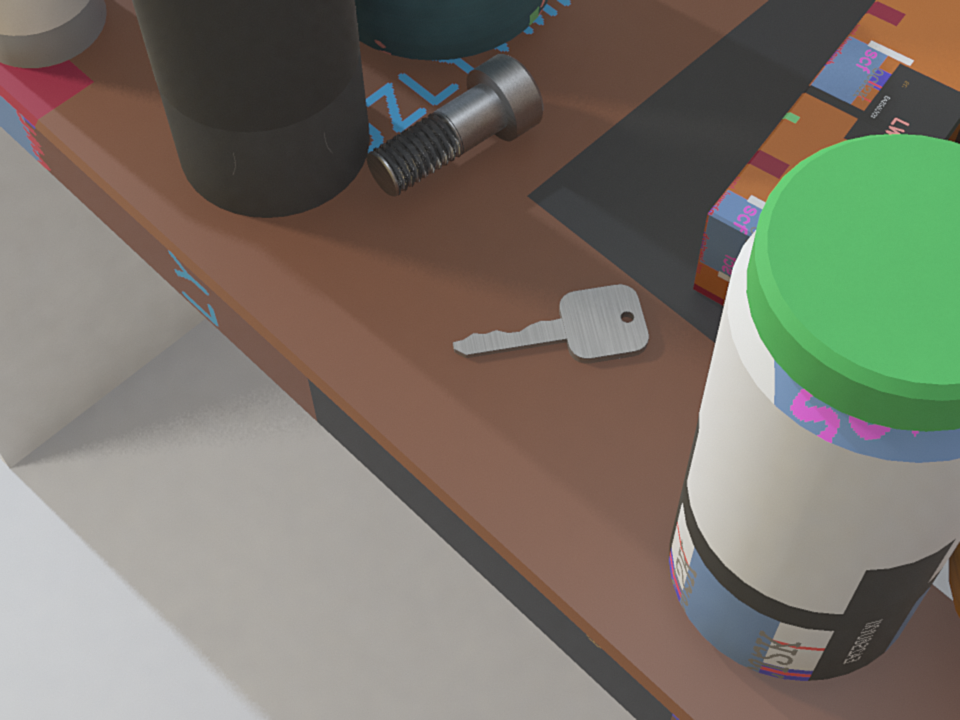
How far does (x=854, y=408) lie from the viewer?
0.851 feet

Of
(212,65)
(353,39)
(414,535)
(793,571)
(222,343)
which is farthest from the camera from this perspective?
(222,343)

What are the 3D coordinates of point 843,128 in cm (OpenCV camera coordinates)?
(10.2, -6.5, 41.4)

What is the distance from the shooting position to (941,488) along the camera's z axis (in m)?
0.275

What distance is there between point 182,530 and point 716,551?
0.866 metres

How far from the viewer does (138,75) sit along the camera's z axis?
47.9 centimetres

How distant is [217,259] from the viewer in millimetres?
440

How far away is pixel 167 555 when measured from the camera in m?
1.135

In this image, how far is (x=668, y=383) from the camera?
0.416 metres

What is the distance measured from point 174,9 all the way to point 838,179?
0.187 meters

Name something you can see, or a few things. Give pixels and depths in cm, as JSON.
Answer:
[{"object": "jar", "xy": [830, 416], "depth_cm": 26.6}]

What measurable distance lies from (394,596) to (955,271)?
0.888 metres

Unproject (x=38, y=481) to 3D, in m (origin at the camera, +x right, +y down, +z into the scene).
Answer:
(-0.350, 0.096, 1.170)

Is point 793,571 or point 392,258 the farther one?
point 392,258

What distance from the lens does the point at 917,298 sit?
259mm

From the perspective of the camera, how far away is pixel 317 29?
393mm

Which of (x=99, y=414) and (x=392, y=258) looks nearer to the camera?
(x=392, y=258)
